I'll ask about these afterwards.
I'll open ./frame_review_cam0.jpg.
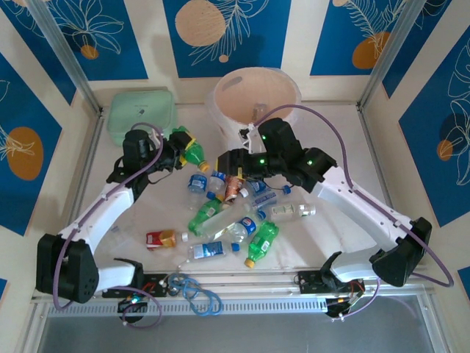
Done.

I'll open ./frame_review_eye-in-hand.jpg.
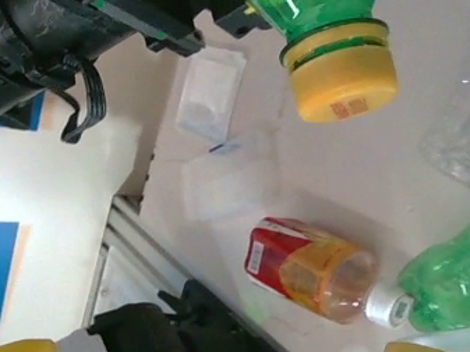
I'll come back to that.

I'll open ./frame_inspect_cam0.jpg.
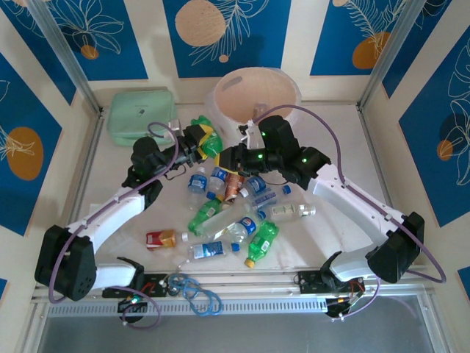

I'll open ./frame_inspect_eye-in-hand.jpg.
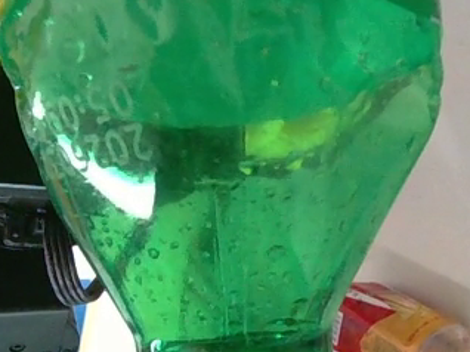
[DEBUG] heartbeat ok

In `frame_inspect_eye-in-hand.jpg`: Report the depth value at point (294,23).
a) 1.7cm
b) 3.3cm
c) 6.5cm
c) 6.5cm
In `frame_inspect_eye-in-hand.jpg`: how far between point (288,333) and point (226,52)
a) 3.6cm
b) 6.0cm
a) 3.6cm
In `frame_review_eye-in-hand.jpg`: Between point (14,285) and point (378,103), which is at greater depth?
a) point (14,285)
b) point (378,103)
a) point (14,285)
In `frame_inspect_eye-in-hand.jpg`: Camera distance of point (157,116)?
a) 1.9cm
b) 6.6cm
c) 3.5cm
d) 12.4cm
b) 6.6cm
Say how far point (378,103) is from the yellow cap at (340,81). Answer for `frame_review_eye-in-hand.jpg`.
1.7cm
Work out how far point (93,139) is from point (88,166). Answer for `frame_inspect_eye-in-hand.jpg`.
0.4cm
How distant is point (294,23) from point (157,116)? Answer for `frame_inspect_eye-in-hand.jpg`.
1.8cm
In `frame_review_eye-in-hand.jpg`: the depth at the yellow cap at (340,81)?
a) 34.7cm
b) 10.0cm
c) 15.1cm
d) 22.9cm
c) 15.1cm
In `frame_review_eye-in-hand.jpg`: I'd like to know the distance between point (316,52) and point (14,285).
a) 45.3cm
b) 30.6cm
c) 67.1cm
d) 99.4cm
c) 67.1cm
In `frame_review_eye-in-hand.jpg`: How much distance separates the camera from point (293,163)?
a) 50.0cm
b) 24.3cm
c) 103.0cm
a) 50.0cm
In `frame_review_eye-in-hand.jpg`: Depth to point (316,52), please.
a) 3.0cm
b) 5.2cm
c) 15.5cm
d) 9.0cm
c) 15.5cm
